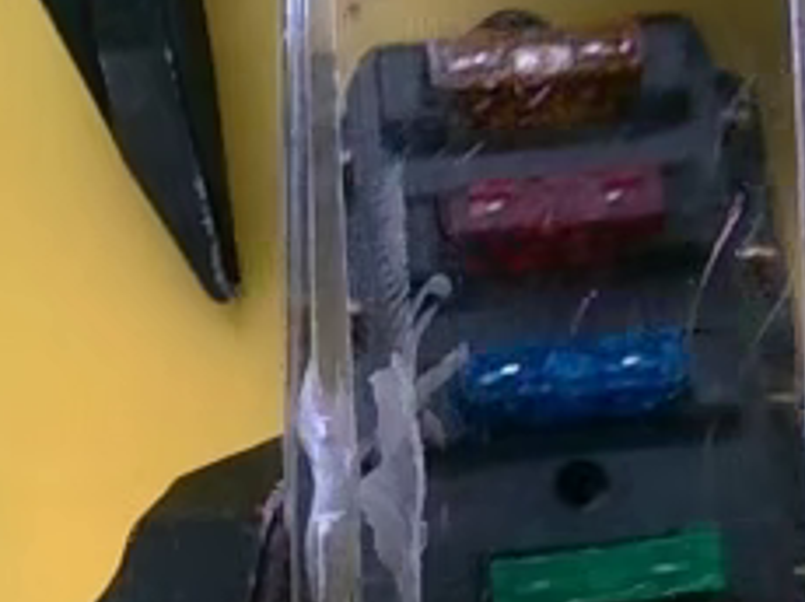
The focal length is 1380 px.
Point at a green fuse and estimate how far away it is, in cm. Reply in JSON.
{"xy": [673, 565], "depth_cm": 9.9}
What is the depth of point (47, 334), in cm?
14.7
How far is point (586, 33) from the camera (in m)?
0.110
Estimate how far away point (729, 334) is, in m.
0.104
